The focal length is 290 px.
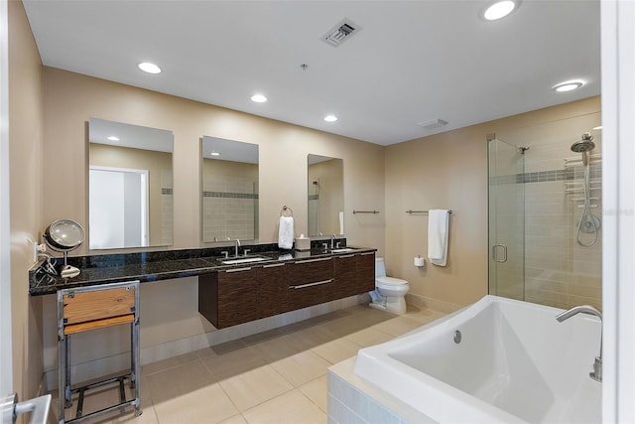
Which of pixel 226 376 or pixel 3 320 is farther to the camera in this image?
pixel 226 376

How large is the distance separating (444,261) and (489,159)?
156 centimetres

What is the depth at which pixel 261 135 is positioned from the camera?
332 centimetres

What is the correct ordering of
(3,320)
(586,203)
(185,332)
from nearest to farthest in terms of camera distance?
(3,320) < (586,203) < (185,332)

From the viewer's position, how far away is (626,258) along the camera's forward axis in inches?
12.9

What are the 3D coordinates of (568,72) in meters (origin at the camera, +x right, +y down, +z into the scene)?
(2.01, -1.12, 2.33)

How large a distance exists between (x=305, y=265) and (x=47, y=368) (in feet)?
6.94

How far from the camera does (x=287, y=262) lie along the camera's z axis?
2.82m

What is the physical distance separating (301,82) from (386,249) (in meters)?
2.99

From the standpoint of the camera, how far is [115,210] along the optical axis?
242 cm

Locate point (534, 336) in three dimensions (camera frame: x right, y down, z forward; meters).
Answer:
(1.61, 0.92, 2.15)

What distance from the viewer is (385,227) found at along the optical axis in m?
4.64

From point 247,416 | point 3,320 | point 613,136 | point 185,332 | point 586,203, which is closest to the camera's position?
point 613,136

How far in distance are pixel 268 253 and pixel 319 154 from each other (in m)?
1.51

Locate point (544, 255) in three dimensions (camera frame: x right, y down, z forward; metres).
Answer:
(2.08, 0.40, 2.65)

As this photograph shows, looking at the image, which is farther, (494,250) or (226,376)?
(494,250)

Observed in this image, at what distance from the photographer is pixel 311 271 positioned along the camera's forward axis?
299cm

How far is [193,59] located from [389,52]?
55.8 inches

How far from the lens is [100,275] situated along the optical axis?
2006 mm

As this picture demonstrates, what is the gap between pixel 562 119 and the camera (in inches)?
107

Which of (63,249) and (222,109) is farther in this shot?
(222,109)

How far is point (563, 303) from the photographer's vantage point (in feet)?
8.21

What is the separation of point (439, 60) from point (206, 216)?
96.2 inches
